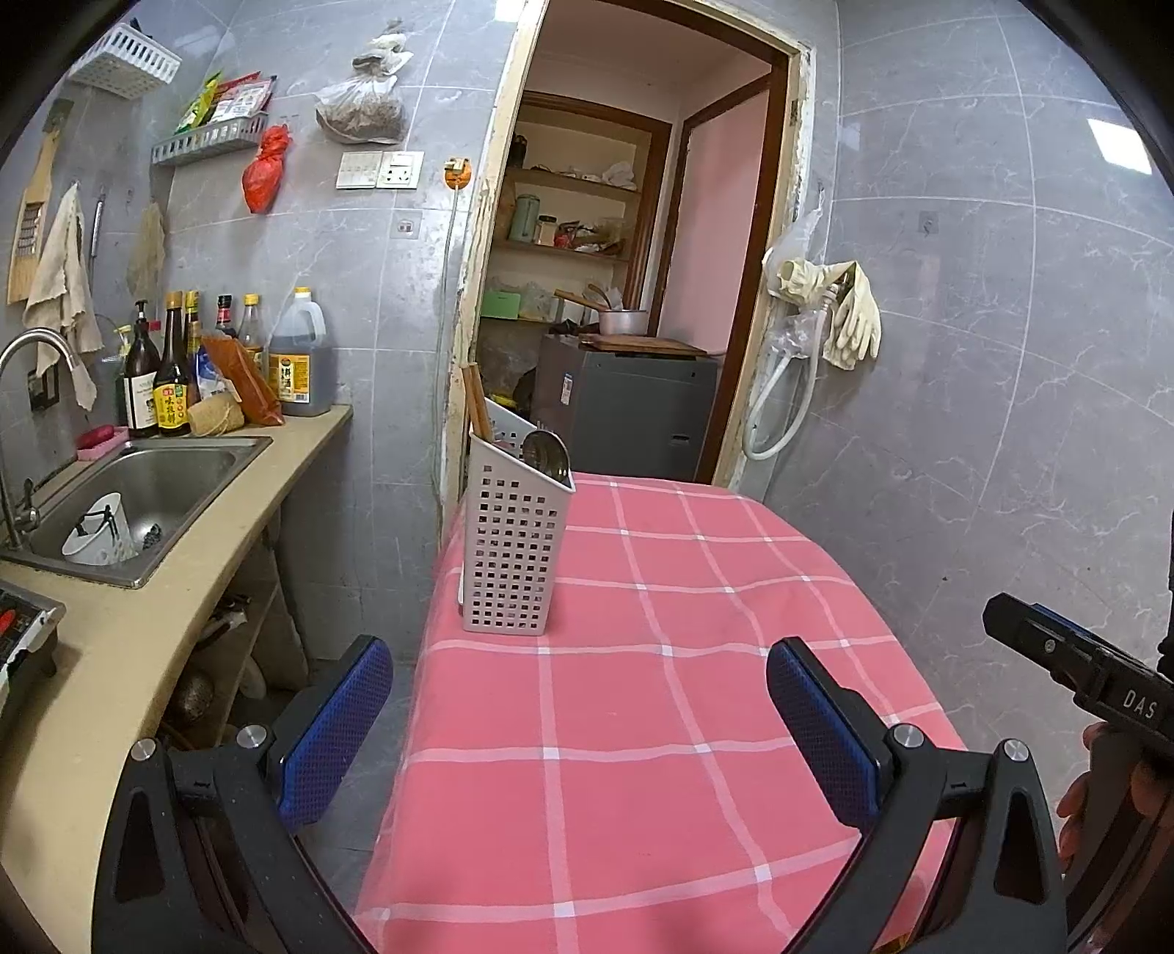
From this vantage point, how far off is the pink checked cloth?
0.233 metres
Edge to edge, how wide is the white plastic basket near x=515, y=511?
0.069 metres
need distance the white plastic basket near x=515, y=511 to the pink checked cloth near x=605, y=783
0.187 metres
